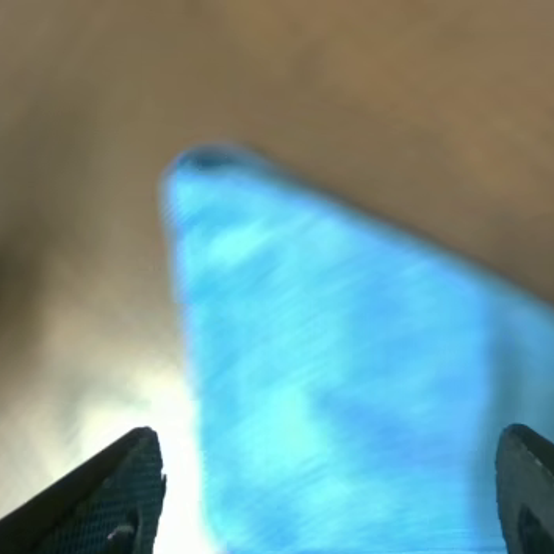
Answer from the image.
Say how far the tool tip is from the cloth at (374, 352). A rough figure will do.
It measures 6in.
